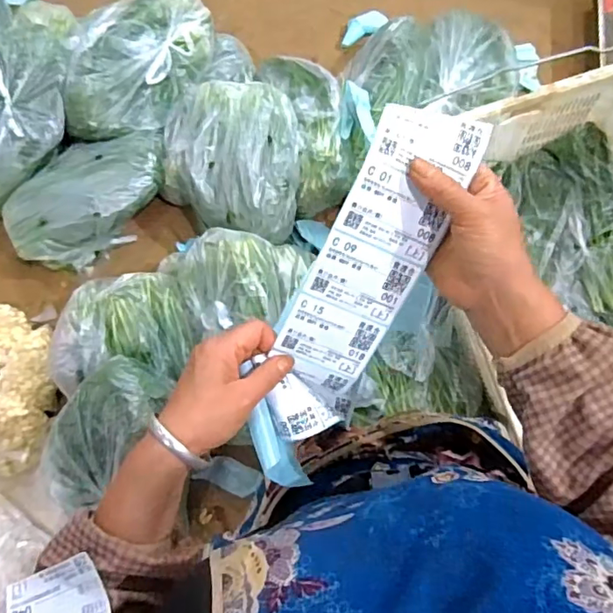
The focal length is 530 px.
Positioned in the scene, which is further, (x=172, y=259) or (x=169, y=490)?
(x=172, y=259)

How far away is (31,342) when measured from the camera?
1.285 metres

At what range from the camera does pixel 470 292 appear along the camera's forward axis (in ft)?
1.163

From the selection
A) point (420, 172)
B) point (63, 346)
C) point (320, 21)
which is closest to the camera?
point (420, 172)

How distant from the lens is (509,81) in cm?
121.8

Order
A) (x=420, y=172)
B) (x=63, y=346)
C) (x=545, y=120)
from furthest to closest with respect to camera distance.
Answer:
(x=63, y=346) → (x=545, y=120) → (x=420, y=172)

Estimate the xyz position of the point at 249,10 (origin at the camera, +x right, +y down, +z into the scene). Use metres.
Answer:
(-0.163, -0.839, 1.512)

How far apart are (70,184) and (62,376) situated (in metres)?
0.461

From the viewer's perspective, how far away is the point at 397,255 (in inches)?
14.56

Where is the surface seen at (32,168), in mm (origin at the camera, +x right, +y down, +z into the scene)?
(-667, -336, 1299)

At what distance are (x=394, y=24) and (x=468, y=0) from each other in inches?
13.20

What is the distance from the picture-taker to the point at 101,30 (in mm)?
1313

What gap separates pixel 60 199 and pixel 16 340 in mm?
356

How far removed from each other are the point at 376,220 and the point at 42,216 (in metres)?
1.142

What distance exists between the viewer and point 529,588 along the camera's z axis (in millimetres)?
239

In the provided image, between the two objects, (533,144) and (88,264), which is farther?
(88,264)

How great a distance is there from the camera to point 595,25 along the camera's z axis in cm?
134.2

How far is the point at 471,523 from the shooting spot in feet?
0.900

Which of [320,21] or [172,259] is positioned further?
[320,21]

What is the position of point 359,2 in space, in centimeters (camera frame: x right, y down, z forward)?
(14.7, -84.7, 148.3)

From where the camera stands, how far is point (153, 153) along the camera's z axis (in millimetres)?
1292

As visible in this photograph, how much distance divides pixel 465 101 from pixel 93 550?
3.962 ft

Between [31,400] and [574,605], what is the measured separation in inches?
50.71
